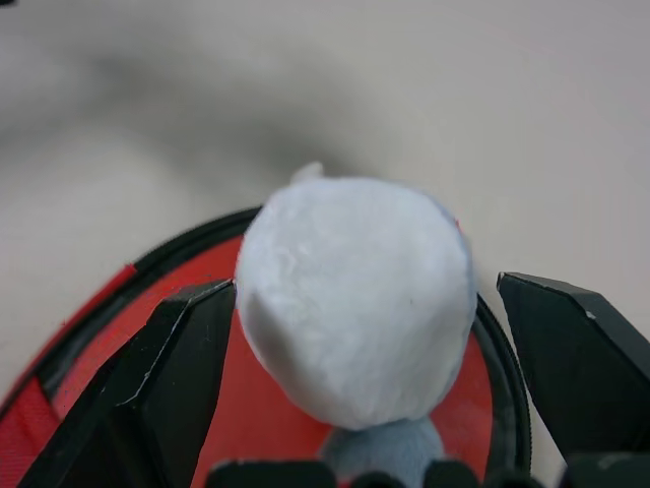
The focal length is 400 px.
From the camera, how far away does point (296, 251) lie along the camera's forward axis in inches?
3.95

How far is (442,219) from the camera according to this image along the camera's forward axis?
10.8cm

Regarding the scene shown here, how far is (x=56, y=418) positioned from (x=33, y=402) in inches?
0.42

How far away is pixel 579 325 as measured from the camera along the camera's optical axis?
7.4 cm

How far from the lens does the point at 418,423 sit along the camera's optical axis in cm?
11.4

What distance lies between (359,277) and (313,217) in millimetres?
20

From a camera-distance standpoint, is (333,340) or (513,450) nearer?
(333,340)

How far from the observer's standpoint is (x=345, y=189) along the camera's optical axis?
0.362 ft

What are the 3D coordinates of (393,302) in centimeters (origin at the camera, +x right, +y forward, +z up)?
(1.7, 9.4, -1.4)

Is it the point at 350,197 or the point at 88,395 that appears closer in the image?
the point at 88,395

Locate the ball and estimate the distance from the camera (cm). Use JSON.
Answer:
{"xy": [354, 294], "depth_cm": 9.5}

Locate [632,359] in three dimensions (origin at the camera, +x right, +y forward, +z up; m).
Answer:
(0.050, 0.063, -0.019)

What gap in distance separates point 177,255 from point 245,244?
0.257 feet

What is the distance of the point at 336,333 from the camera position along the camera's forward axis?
94 millimetres

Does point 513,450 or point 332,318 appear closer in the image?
point 332,318

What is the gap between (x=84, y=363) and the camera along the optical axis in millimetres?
146

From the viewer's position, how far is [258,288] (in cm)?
10.0

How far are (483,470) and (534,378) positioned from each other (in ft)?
0.23
